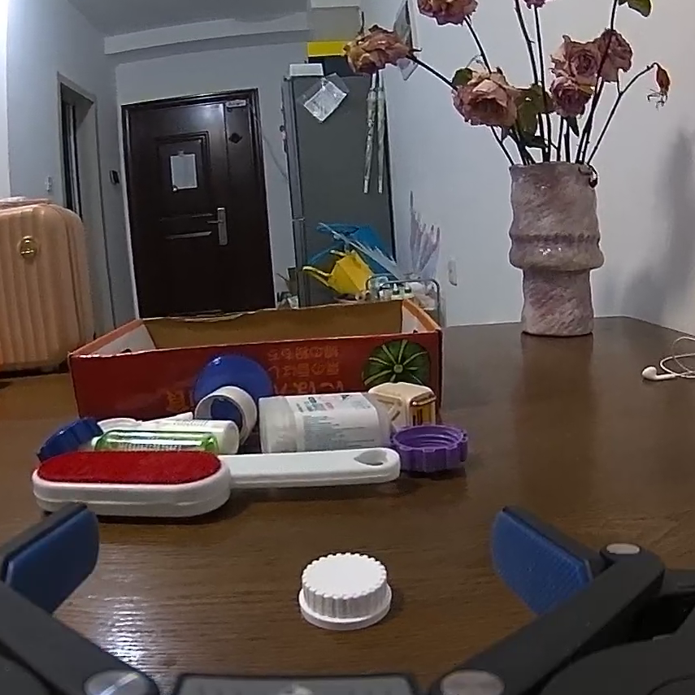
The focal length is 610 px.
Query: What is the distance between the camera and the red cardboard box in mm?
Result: Approx. 506 mm
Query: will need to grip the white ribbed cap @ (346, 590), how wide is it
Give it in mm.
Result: Approx. 40 mm
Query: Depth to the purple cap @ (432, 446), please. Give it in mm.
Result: Approx. 383 mm
